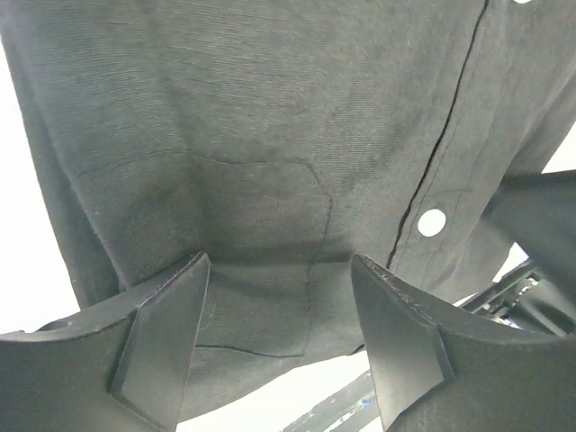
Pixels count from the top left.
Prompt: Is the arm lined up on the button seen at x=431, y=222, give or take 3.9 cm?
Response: No

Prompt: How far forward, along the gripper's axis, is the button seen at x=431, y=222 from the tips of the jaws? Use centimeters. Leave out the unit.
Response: 2.9

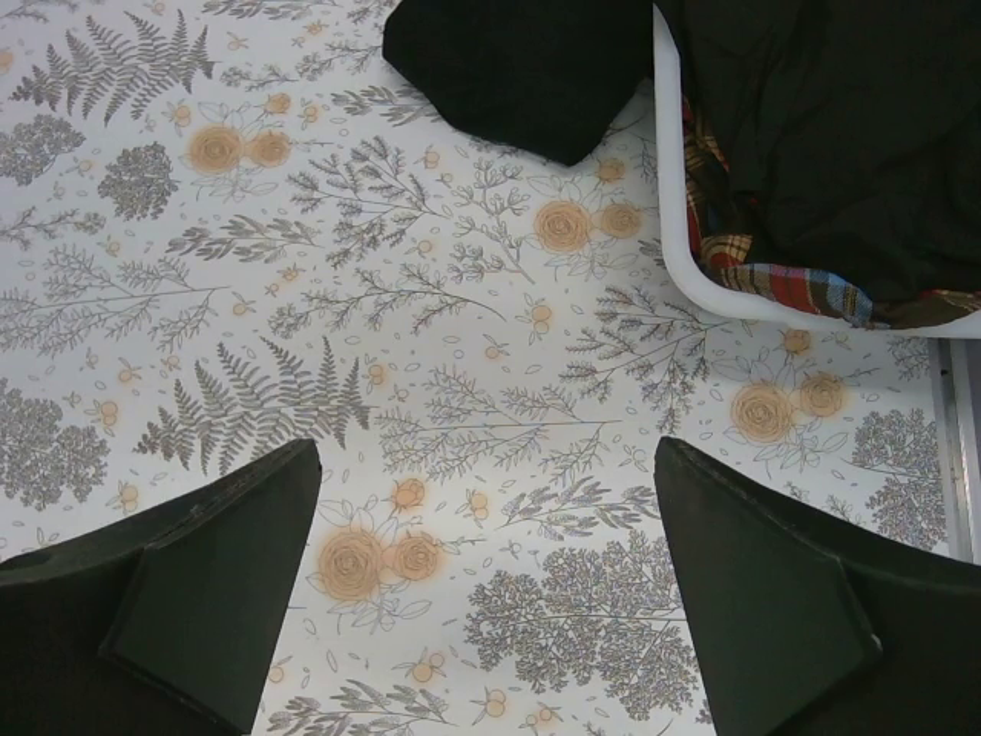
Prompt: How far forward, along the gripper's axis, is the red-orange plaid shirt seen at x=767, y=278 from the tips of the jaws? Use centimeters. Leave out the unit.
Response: 14.8

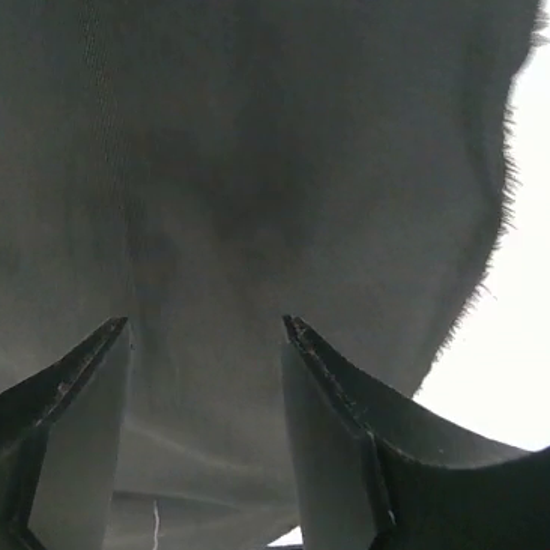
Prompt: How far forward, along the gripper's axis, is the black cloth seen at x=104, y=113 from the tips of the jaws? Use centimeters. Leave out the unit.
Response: 4.3

